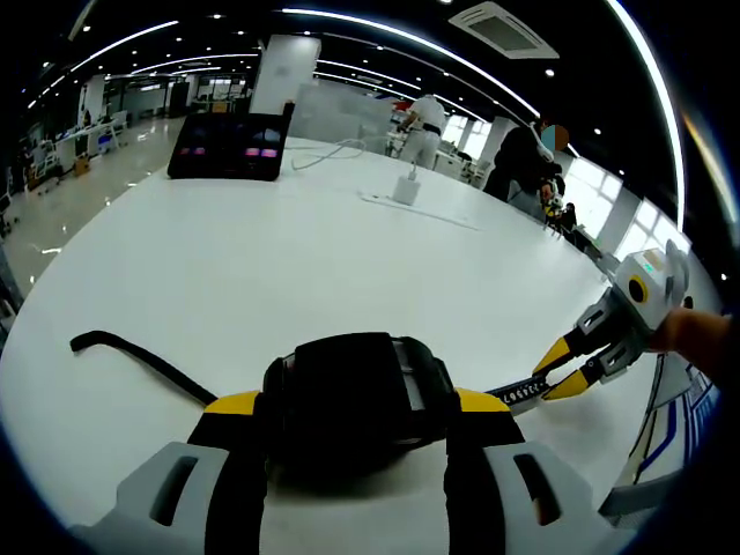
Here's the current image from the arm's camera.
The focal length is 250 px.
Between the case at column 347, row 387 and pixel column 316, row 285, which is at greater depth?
pixel column 316, row 285

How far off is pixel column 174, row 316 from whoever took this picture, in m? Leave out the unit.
0.149

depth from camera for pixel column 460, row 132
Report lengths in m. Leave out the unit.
5.101

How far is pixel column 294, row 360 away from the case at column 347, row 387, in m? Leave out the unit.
0.023

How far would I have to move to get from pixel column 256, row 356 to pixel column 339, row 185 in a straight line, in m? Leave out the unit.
0.402

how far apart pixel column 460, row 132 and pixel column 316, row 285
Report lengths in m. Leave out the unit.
6.716

